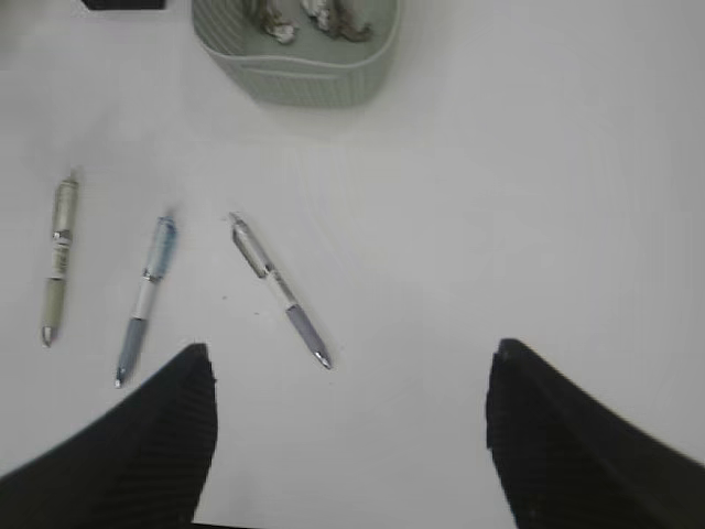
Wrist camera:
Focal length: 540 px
estimated 3D distance, the grey pen located at [278, 289] to the blue pen located at [144, 298]	10.8 centimeters
measured depth of the grey pen located at [278, 289]	43.2 centimeters
distance between the green pen located at [58, 259] and the spot at pixel [74, 67]	17.6 centimeters
point-to-point distance the spot at pixel [216, 380]–the spot at pixel [240, 246]	10.8 centimeters
measured depth of the green pen located at [58, 259]	44.7 centimeters
range to the spot at pixel [435, 489]	40.2 centimeters
camera-nearest of the spot at pixel [682, 344] and the spot at pixel [74, 67]	the spot at pixel [682, 344]
